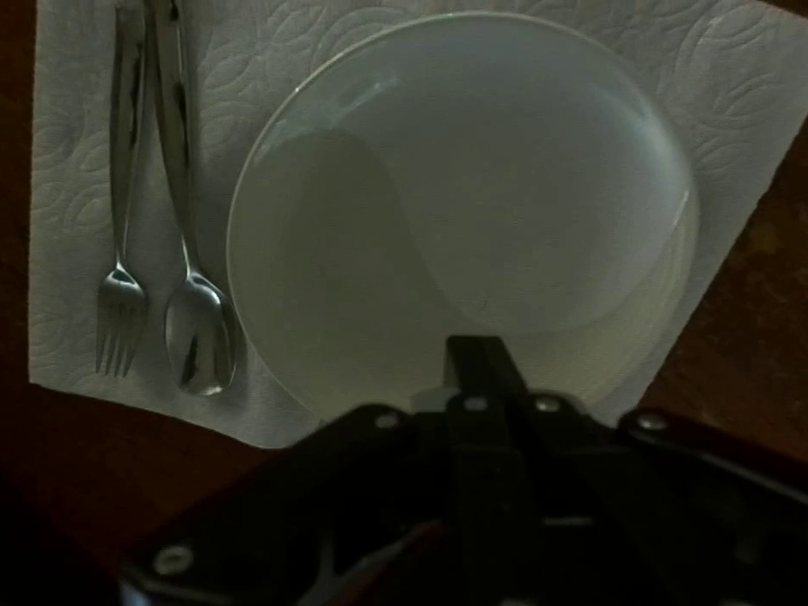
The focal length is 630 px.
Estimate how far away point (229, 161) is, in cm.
29.7
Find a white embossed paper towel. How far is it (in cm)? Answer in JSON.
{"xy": [732, 58], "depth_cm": 28.3}
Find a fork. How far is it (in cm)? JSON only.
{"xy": [121, 295], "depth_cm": 33.1}
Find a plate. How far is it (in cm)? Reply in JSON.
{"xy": [465, 194], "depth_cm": 30.7}
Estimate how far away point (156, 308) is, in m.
0.335
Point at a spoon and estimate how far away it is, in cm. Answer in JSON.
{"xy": [201, 332], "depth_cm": 33.8}
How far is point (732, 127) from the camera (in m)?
0.296
